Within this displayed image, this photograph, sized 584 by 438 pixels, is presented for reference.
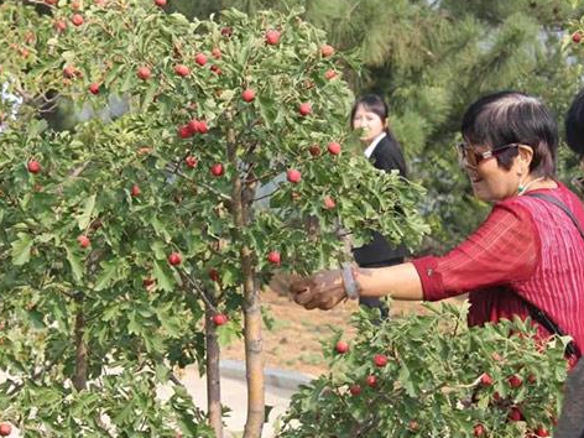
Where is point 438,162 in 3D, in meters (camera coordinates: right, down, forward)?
(1.17, -0.45, 10.96)

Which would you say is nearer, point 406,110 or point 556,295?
point 556,295

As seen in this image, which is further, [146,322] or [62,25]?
[62,25]

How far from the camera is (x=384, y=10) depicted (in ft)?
32.7

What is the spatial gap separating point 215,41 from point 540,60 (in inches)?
324

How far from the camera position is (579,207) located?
317cm

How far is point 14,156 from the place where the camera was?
3082mm

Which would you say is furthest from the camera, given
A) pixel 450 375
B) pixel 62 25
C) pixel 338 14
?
pixel 338 14

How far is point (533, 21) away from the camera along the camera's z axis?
10.6 metres

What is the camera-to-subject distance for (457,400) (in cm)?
297

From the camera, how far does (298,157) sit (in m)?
2.97

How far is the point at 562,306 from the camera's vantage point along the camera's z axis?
3.02 meters

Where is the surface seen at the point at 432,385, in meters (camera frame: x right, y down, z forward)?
(0.30, 0.35, 2.90)

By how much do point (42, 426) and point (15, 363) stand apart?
18 cm

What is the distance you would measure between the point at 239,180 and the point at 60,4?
4.85ft

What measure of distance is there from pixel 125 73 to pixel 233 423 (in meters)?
4.31

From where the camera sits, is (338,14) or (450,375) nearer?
(450,375)

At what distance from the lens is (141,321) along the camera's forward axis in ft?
9.81

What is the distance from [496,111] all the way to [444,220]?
352 inches

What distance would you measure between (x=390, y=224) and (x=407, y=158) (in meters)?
7.60

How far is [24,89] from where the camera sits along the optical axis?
4.44 metres

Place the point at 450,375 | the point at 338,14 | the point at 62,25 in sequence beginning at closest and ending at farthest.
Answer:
the point at 450,375
the point at 62,25
the point at 338,14

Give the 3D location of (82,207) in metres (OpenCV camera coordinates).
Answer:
(-0.45, -0.03, 2.93)
